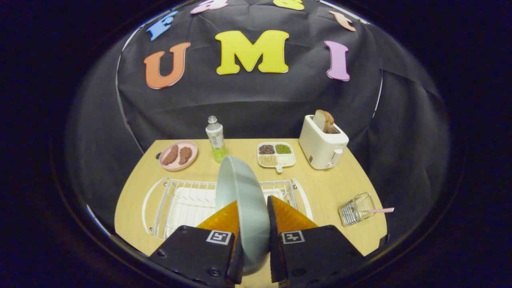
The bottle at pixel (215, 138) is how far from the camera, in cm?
Its depth is about 46.9 cm.
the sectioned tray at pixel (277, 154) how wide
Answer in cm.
About 16.7 cm, judging by the image.
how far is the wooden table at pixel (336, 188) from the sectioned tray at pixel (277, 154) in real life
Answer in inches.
It comes to 12.2 in.
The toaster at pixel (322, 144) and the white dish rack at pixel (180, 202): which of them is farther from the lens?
It's the toaster.
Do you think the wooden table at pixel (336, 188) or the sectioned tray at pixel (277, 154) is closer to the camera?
I'd say the wooden table.
